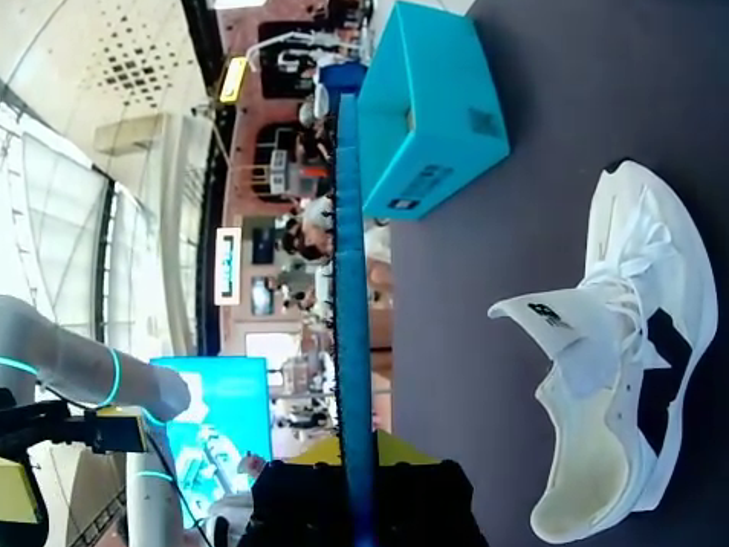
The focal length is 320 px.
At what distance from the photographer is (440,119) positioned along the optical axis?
36.4 cm

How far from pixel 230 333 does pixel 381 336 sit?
414.6 centimetres

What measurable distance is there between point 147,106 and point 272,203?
362.4cm

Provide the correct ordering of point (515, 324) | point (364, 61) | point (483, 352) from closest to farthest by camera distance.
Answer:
point (515, 324), point (483, 352), point (364, 61)

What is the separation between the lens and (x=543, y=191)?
13.05 inches

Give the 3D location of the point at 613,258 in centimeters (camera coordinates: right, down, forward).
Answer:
(16.1, -1.5, 16.4)

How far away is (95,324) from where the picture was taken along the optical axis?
4.083m

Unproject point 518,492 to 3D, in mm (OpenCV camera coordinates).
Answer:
(211, 287, 321)

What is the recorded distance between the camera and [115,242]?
4.744m

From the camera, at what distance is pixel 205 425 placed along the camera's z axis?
4.110 feet

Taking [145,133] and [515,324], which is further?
[145,133]

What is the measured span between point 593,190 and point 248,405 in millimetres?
1500

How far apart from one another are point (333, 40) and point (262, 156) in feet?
10.227

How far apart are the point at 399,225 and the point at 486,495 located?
67.6cm

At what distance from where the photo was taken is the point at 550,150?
1.018ft

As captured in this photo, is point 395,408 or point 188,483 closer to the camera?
point 395,408

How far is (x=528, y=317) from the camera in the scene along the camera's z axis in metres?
0.136

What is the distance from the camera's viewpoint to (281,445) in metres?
4.223

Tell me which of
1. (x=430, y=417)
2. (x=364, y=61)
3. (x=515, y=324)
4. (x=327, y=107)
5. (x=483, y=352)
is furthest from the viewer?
(x=364, y=61)

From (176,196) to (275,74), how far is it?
2.986 meters

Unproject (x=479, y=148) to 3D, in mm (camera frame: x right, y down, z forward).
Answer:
(151, -170, 389)

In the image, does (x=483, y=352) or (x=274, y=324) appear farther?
(x=274, y=324)

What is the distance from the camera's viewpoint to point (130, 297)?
484.6cm
